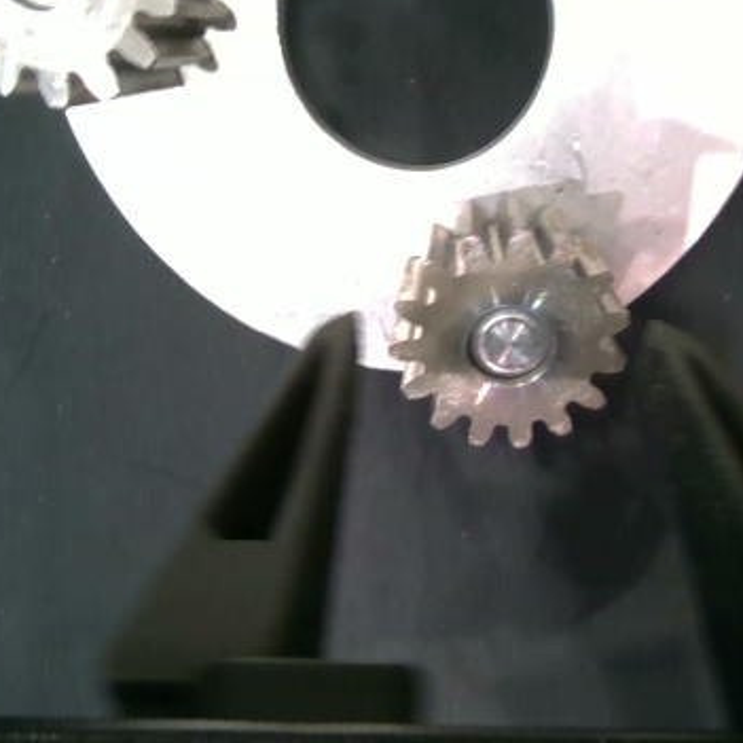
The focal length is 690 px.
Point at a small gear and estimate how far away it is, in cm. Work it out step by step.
Location: (513, 316)
Endpoints: (418, 397), (595, 256)
Size in the image = √((595 − 418)² + (397 − 256)²) = 226 px
Real size ≈ 4.0 cm
Distance = focal length × real size / size in the image = 690 × 4.0 / 226 = 12.2 cm
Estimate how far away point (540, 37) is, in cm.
13.0
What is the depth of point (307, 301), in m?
0.147
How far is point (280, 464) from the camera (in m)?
0.087
